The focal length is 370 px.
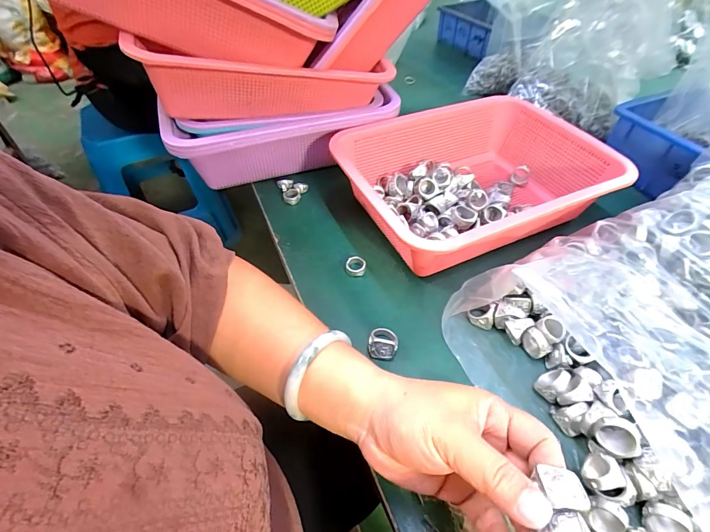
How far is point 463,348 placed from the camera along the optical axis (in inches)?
13.68

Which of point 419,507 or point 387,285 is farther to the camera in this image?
point 387,285

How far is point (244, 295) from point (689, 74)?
66.5cm

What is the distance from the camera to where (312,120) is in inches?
17.64

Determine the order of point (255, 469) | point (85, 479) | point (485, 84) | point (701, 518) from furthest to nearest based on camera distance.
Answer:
point (485, 84) → point (701, 518) → point (255, 469) → point (85, 479)

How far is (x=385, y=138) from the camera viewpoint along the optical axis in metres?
0.472

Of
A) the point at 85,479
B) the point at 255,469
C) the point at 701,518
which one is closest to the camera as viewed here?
the point at 85,479

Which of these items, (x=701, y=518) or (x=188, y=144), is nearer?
(x=701, y=518)

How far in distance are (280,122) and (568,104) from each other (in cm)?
46.5

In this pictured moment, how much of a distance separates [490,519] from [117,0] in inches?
19.76

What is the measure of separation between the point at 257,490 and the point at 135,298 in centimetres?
13.4

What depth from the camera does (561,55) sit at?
639mm

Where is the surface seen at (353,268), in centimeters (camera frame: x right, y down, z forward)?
(-0.2, 0.3, 40.7)

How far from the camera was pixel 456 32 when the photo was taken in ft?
2.841

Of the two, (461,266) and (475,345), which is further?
(461,266)

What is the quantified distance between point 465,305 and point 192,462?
0.265 meters

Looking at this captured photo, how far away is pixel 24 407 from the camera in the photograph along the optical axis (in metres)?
0.144

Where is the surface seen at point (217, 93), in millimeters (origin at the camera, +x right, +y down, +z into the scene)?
(-151, -189, 400)

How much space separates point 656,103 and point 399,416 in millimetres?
616

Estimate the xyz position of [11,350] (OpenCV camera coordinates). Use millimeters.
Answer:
(-137, 34, 146)

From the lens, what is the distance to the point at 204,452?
7.71 inches

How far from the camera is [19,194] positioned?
0.563 feet

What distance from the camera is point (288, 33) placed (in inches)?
14.19
